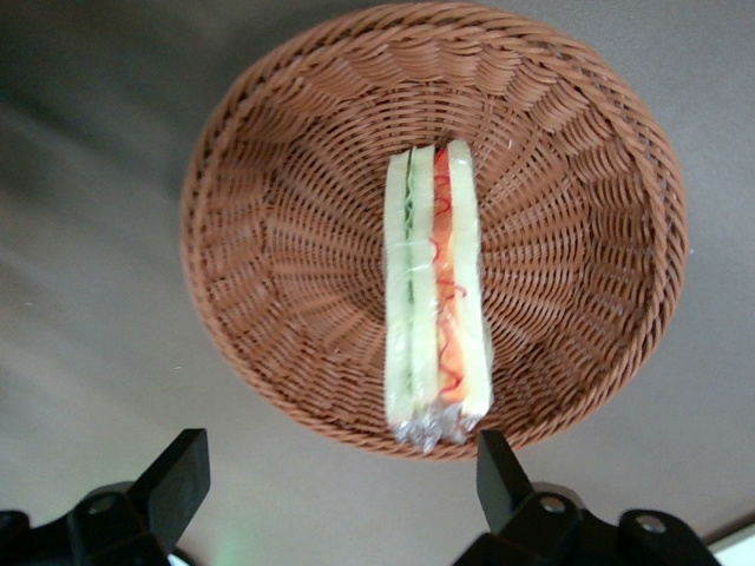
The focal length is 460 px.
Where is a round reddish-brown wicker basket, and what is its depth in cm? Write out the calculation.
Location: (580, 189)
Edges: (182, 231), (684, 231)
Span in the image = 684 - 182 = 502 px
Physical span ≈ 28.0 cm
Depth = focal length * physical span / span in the image = 460 * 28.0 / 502 = 25.7 cm
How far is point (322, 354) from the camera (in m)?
0.36
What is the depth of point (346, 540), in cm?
50.0
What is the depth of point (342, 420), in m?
0.34
